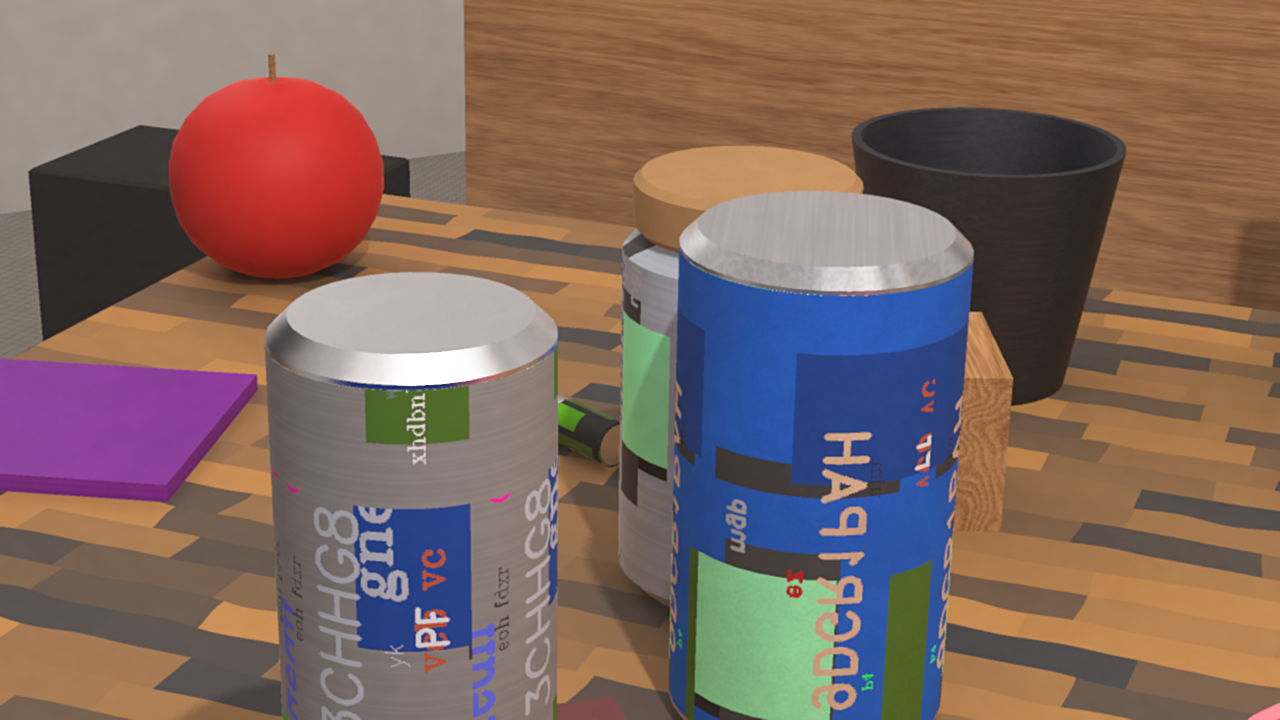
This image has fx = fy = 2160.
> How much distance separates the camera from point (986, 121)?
754 millimetres or so.
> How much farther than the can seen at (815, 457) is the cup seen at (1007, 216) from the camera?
The cup seen at (1007, 216) sits 210 millimetres further back.
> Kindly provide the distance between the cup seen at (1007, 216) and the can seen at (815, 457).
My estimate is 233 millimetres.
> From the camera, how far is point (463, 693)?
392 millimetres, roughly.
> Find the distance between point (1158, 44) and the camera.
Depth: 945 millimetres.
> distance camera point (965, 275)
Approximately 474 millimetres.
